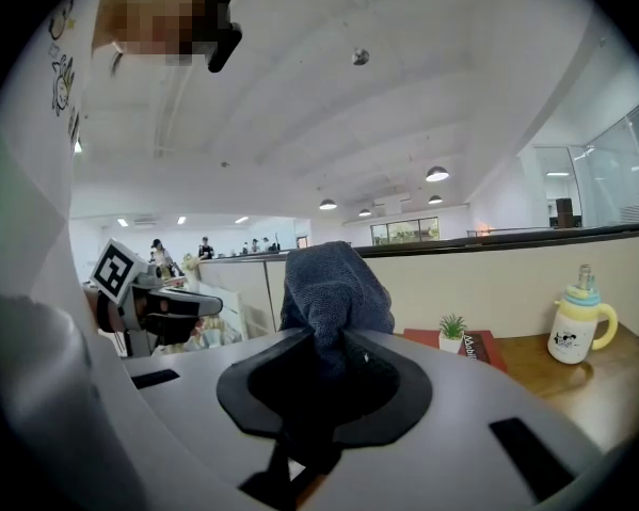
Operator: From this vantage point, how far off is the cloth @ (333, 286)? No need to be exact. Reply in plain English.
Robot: Somewhere near 0.1 m.
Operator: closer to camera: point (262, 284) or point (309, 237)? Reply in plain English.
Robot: Point (262, 284) is nearer the lens.
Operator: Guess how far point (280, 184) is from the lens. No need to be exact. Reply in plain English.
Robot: The camera is 4.7 m from point (280, 184).
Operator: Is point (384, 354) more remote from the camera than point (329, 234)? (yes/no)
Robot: no
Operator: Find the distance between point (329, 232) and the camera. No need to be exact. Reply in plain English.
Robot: Maybe 6.1 m.
